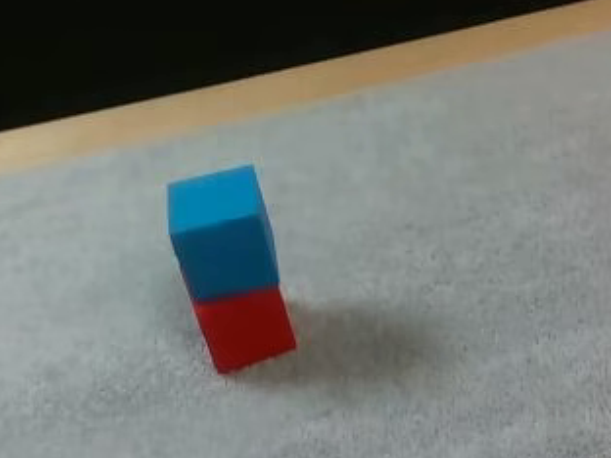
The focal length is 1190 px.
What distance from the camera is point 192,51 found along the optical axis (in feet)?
3.033

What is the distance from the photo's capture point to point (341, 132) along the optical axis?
0.679 meters

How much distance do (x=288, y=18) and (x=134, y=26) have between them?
117 mm

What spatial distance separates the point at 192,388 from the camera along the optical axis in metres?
0.540

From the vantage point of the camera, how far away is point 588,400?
0.486 meters

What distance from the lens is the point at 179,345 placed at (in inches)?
22.26

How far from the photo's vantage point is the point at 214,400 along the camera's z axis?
53.1 centimetres

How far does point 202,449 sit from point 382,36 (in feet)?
1.496

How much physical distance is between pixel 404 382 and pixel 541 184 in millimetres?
148

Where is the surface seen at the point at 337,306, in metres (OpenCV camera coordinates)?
(0.015, 0.037, 0.564)

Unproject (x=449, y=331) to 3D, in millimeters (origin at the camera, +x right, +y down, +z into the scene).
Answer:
(65, 46, 535)

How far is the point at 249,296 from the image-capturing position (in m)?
0.520

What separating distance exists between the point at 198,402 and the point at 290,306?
0.069m

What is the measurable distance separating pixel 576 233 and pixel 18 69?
50.8 cm

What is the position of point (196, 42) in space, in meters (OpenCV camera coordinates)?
(-0.081, -0.140, 0.924)

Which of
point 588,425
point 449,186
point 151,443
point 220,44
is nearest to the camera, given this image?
point 588,425

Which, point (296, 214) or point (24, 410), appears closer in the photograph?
point (24, 410)

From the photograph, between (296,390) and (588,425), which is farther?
(296,390)

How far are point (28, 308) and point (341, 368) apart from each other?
177 mm

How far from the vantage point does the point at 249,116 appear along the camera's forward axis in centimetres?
71.4

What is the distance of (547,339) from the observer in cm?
51.8

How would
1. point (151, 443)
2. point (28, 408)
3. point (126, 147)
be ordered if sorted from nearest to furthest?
point (151, 443) → point (28, 408) → point (126, 147)

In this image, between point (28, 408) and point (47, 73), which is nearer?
point (28, 408)
